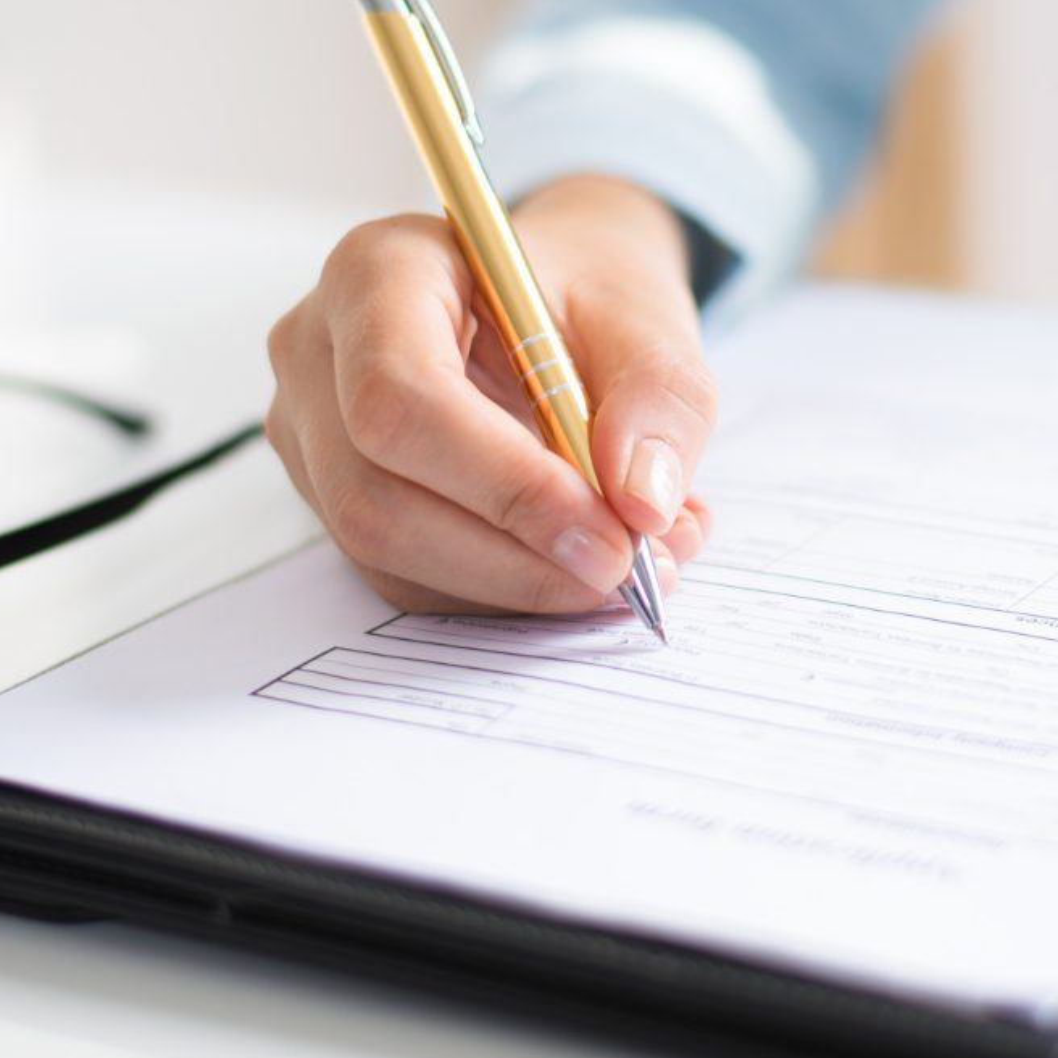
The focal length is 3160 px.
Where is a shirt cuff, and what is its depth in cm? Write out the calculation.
Location: (658, 136)
Endpoints: (497, 54), (813, 218)
Apparent size = √((813 − 497)² + (218 − 54)²) = 356 px
Actual size ≈ 8.9 cm
Depth = focal length × actual size ÷ apparent size = 3160 × 8.9 ÷ 356 = 79.0 cm
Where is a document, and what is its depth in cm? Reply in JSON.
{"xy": [870, 652], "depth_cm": 54.4}
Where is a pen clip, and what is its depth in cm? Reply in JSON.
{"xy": [436, 41], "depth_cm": 59.6}
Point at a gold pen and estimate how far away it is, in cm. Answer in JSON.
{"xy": [483, 223], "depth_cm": 59.7}
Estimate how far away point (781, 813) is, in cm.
49.2
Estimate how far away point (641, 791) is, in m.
0.50
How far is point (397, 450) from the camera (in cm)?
57.3
